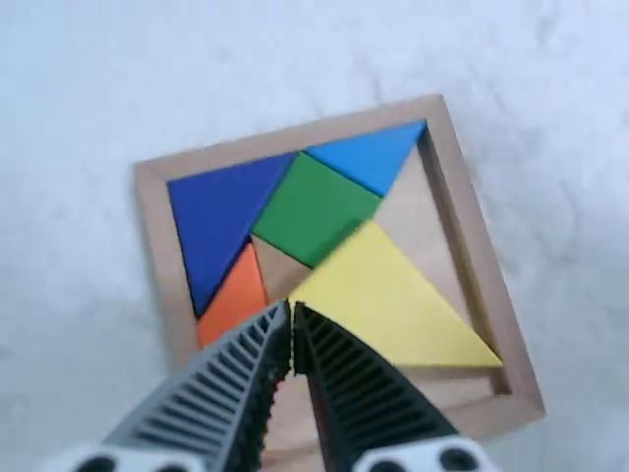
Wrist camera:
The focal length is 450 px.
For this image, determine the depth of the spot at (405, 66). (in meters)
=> roughly 0.17 meters
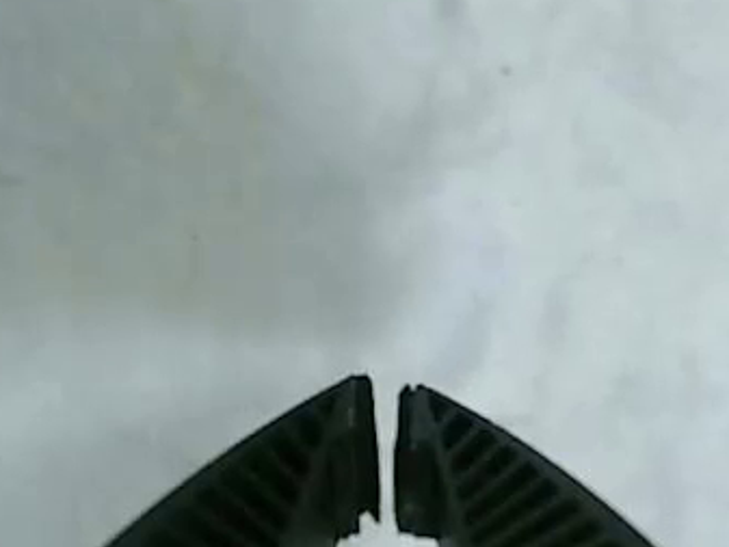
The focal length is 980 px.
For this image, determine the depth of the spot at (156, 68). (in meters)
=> roughly 0.13 meters
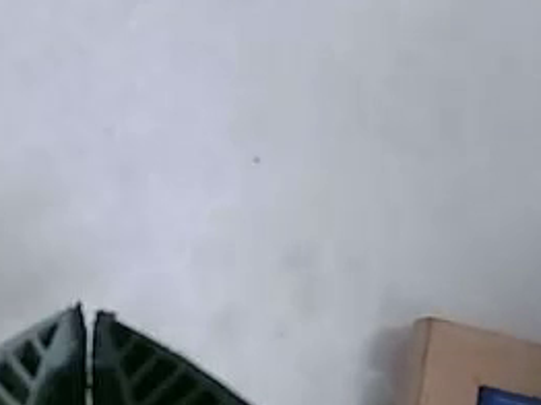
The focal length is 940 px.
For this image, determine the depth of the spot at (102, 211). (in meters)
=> roughly 0.16 meters
